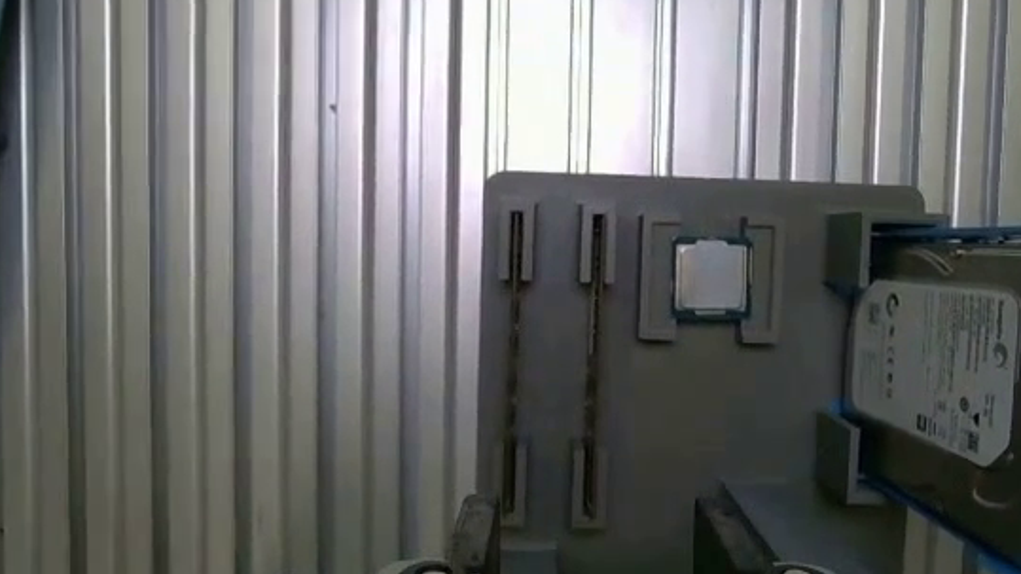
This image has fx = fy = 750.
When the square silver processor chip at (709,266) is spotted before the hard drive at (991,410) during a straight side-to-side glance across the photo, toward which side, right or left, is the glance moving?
right
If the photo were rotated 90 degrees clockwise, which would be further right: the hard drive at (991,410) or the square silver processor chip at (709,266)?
the square silver processor chip
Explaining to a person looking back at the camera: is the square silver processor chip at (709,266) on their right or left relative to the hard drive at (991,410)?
right
